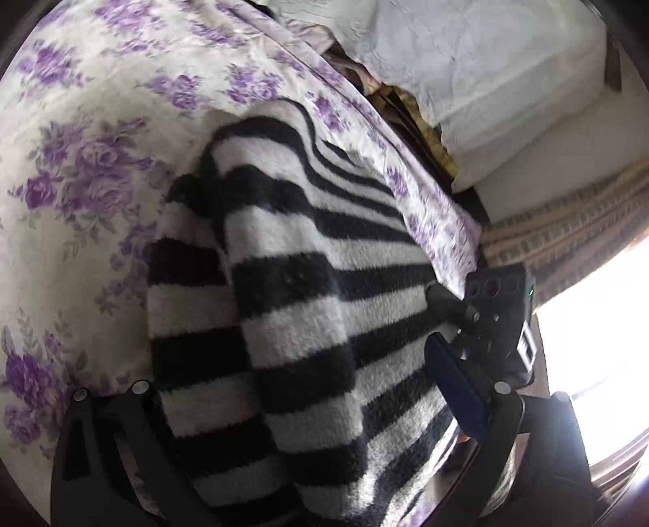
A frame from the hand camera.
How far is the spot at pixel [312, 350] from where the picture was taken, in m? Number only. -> 0.064
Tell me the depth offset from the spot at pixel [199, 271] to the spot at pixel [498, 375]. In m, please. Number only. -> 0.087
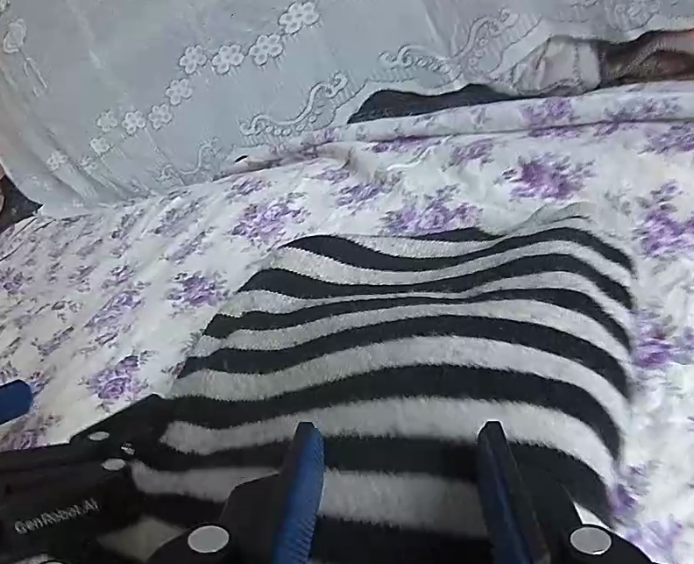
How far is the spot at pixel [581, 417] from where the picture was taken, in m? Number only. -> 0.137
